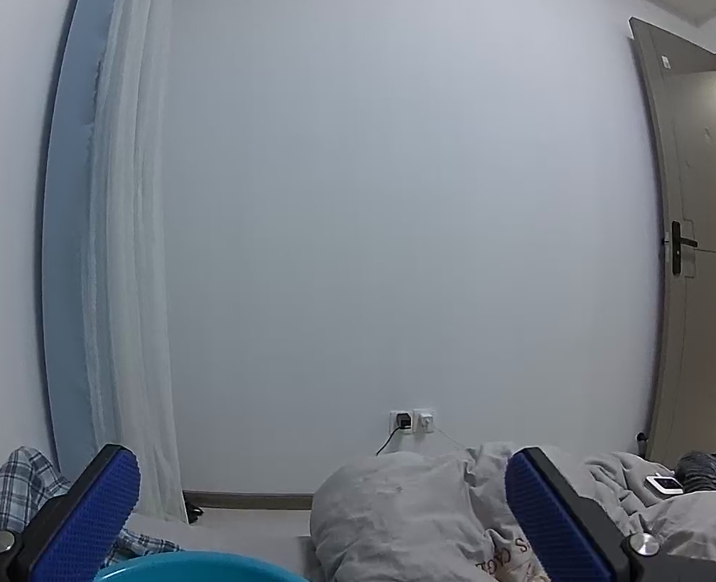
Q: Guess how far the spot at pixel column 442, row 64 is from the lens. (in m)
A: roughly 1.50 metres
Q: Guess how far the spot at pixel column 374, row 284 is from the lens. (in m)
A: roughly 1.51 metres
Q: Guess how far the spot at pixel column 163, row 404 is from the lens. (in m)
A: roughly 1.09 metres
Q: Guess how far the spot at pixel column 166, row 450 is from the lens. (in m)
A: roughly 1.09 metres
